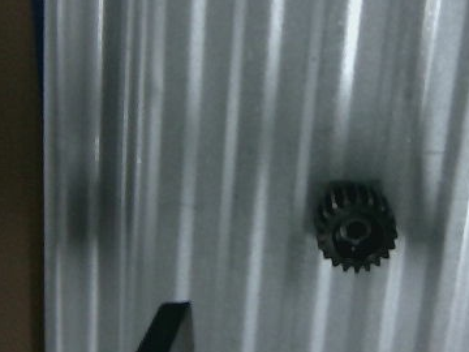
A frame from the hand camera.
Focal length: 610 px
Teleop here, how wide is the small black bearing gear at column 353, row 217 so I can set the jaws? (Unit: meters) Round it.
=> 0.02 meters
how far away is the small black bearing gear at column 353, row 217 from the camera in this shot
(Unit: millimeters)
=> 159 millimeters
